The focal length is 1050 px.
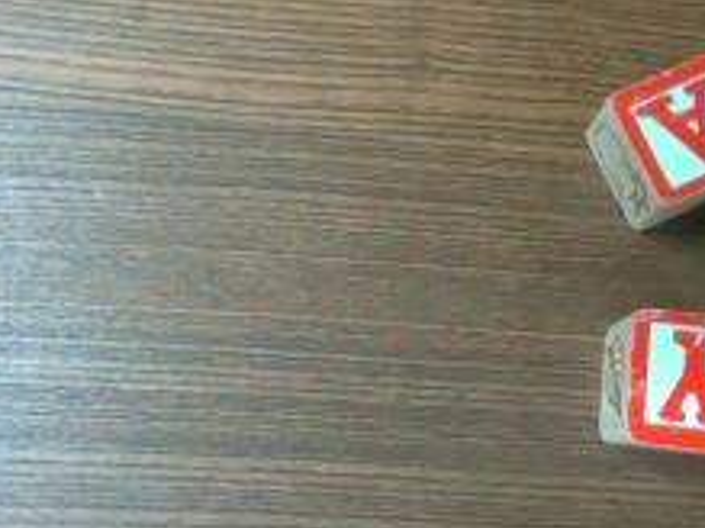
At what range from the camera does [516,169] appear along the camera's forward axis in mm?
266

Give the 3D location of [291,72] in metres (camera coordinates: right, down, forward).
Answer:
(-0.016, -0.050, 0.273)

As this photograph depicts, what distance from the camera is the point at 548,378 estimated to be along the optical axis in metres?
0.256

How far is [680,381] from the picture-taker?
22.5 cm

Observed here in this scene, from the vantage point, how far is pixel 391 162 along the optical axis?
26.8cm

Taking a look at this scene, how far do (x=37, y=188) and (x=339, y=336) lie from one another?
85 millimetres

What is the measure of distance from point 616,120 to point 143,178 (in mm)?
119

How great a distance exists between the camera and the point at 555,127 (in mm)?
267

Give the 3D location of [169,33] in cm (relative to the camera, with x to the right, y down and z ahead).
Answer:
(-4.8, -6.1, 27.7)

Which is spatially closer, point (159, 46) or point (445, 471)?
point (445, 471)

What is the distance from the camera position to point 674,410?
224 mm

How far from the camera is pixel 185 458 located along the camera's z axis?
257mm

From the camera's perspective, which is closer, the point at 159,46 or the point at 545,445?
the point at 545,445

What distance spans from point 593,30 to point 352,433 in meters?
0.122

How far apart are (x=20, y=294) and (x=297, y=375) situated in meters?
0.070

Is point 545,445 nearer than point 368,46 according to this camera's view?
Yes

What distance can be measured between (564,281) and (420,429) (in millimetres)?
51

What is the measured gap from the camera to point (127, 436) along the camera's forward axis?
0.849ft

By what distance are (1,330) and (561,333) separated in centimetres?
13.6

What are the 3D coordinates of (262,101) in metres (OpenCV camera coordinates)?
(-0.023, -0.042, 0.272)

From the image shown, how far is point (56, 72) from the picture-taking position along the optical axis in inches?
10.88
